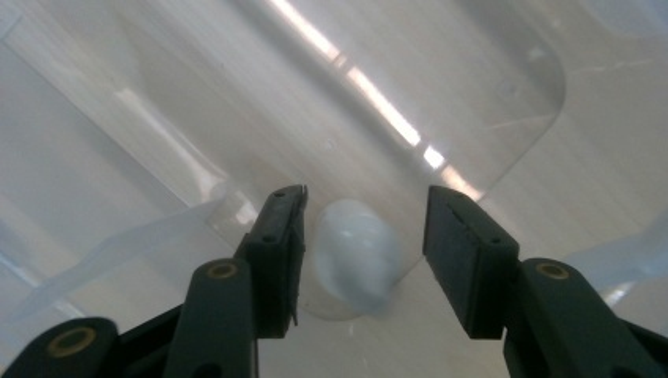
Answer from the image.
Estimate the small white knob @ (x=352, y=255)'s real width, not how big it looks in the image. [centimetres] 5 centimetres
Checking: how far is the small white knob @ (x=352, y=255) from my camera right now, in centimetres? 17 centimetres
